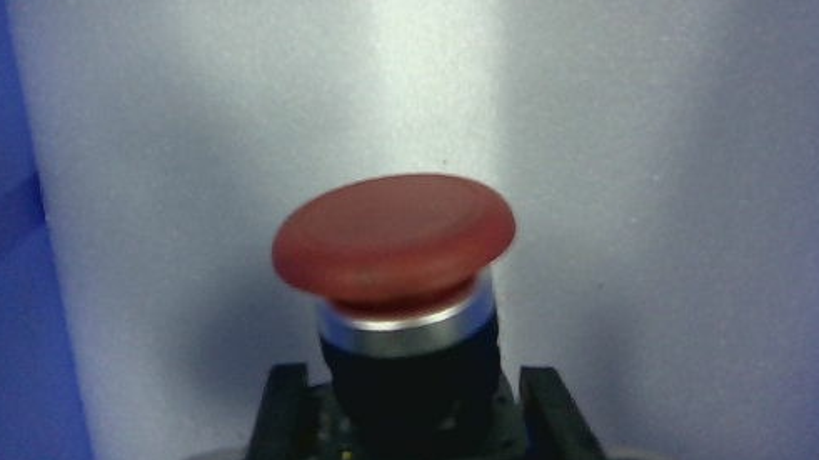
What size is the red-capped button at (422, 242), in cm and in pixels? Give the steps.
Physical span ≈ 4.2 cm
Endpoints: (274, 242), (509, 242)
Span in the image = 509 - 274 = 235 px
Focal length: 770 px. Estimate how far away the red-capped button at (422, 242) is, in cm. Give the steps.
Depth = focal length * physical span / span in the image = 770 * 4.2 / 235 = 13.8 cm
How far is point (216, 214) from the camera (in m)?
0.164
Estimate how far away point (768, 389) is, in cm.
17.6
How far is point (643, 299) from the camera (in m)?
0.171
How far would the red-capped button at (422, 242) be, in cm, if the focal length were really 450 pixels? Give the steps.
Depth = focal length * physical span / span in the image = 450 * 4.2 / 235 = 8.0 cm
